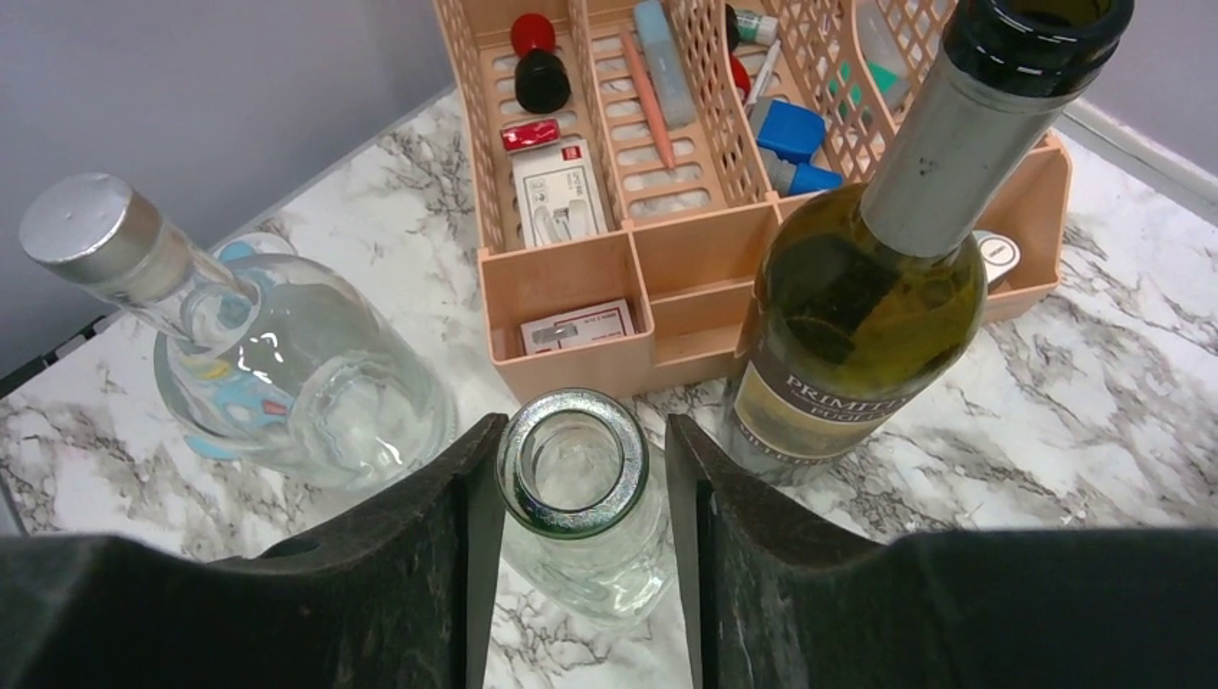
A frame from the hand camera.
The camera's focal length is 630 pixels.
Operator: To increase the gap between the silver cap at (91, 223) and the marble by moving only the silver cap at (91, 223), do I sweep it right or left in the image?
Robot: left
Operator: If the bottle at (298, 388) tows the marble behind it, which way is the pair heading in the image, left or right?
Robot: left
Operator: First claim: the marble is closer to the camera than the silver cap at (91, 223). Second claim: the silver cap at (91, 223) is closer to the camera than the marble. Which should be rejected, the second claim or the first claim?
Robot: the first claim
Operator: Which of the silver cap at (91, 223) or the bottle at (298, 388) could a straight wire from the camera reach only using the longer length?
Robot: the bottle
